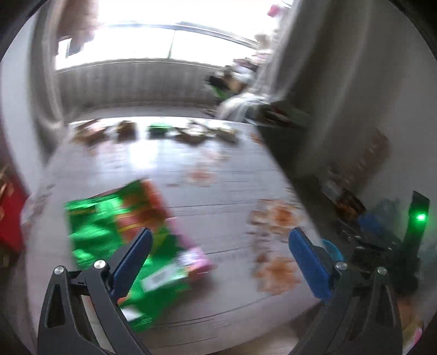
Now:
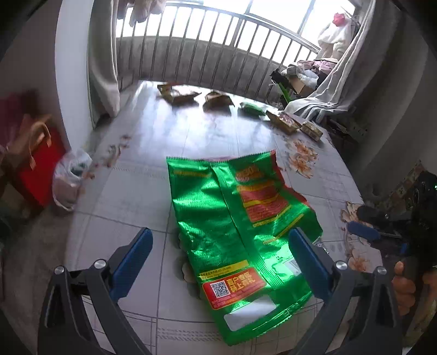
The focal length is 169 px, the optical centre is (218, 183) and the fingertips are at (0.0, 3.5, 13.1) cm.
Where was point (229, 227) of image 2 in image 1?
[108, 250]
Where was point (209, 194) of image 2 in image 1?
[97, 225]
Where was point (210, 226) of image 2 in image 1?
[96, 251]
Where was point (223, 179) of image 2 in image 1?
[104, 211]
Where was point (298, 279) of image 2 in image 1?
[156, 293]
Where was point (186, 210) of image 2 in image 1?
[79, 241]
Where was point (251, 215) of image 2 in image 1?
[125, 238]
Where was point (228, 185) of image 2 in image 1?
[107, 216]
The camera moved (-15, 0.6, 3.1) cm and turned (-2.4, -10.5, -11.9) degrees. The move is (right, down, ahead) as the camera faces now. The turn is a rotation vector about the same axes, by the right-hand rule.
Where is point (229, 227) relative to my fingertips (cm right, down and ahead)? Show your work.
Same point in image 1: (108, 250)
Lens distortion: too large to triangulate
Depth ≈ 19.3 cm
Right of the camera = (x − centre x) × depth ÷ focal length = (229 − 218) × 19.3 ÷ 169 = 1.3 cm
Down from the camera = (y − centre y) × depth ÷ focal length = (227 − 183) × 19.3 ÷ 169 = 5.0 cm
From the fingertips = (right, down, depth) − fingertips = (1.3, 5.0, 19.3) − (0.0, 3.5, 13.1) = (1.3, 1.5, 6.2) cm
Would the fingertips close on that exact spot? no
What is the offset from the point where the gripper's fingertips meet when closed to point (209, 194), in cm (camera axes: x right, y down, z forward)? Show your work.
Same point in image 1: (97, 225)
Lens distortion: too large to triangulate
Depth ≈ 21.4 cm
Right of the camera = (x − centre x) × depth ÷ focal length = (209 − 218) × 21.4 ÷ 169 = -1.1 cm
Down from the camera = (y − centre y) × depth ÷ focal length = (194 − 183) × 21.4 ÷ 169 = 1.4 cm
From the fingertips = (right, down, depth) − fingertips = (-1.1, 1.4, 21.4) − (0.0, 3.5, 13.1) = (-1.1, -2.1, 8.3) cm
Would the fingertips close on that exact spot? no
